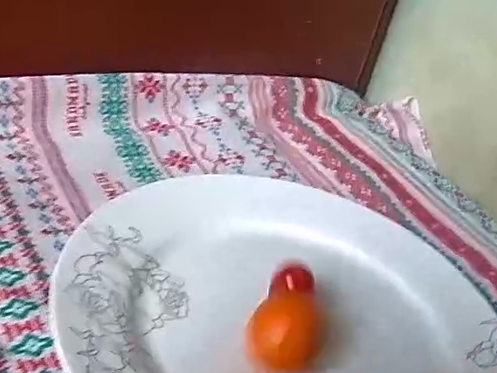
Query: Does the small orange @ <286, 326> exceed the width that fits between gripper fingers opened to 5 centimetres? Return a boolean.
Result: False
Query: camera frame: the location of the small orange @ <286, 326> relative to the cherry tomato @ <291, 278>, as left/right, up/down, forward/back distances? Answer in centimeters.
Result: Left 0.5 centimetres, then down 1.7 centimetres, then back 2.3 centimetres.
